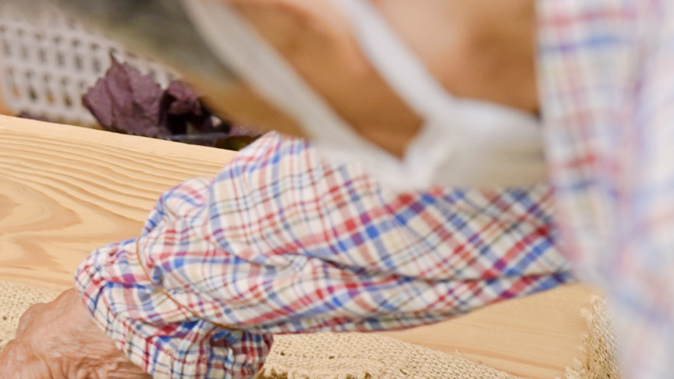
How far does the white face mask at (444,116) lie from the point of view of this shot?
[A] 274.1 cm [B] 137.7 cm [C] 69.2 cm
[C]

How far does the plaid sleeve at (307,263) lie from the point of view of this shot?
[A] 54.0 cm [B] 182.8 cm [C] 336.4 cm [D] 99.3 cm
[D]

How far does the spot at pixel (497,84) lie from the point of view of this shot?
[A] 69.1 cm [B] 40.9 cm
[A]

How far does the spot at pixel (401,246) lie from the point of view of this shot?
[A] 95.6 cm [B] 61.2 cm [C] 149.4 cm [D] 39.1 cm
[A]

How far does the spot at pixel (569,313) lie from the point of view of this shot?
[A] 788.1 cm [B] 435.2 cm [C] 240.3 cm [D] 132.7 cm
[D]

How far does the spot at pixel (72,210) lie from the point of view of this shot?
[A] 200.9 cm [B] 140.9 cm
[B]

